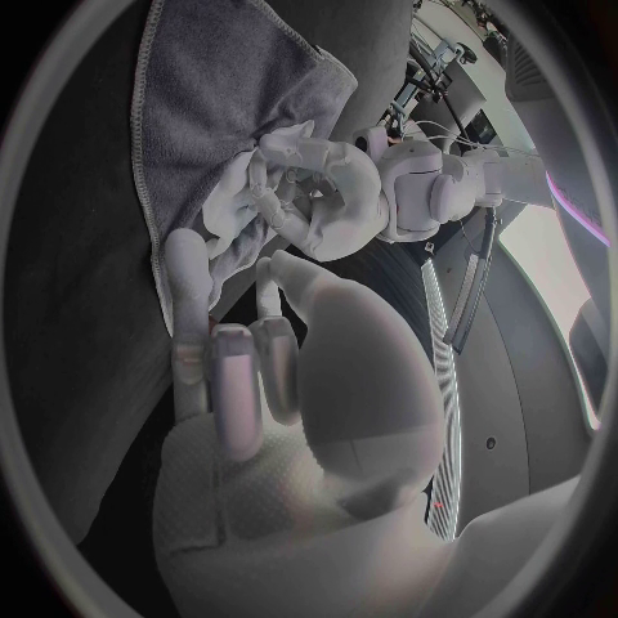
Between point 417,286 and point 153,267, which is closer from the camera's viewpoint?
point 153,267

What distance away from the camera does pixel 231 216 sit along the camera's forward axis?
17.5cm

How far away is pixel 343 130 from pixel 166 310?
44.4cm

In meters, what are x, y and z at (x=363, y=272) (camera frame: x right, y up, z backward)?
(0.518, 0.257, -1.462)

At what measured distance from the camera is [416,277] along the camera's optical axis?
6.706 ft

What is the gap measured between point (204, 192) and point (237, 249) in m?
0.14

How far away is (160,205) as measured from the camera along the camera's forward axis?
90mm

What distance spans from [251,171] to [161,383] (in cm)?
32.9

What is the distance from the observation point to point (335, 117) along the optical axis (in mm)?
225

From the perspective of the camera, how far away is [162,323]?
6.93 inches

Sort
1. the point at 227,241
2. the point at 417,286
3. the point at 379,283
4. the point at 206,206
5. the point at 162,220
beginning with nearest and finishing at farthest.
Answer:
the point at 162,220 → the point at 206,206 → the point at 227,241 → the point at 379,283 → the point at 417,286

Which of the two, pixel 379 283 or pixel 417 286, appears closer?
pixel 379 283

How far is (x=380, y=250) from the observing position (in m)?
1.83

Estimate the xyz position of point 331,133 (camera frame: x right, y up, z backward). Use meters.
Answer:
(0.057, 0.303, -0.298)

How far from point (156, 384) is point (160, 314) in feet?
0.50

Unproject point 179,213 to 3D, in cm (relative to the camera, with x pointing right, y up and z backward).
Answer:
(-10.3, 6.3, -11.2)

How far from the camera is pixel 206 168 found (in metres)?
0.11

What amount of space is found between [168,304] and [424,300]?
7.755 feet

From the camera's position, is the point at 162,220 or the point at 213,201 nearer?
the point at 162,220

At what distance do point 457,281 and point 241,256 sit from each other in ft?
8.12

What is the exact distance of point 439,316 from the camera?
1714 mm

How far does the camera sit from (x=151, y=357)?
0.18 m

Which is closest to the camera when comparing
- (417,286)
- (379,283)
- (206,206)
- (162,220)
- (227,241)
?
(162,220)
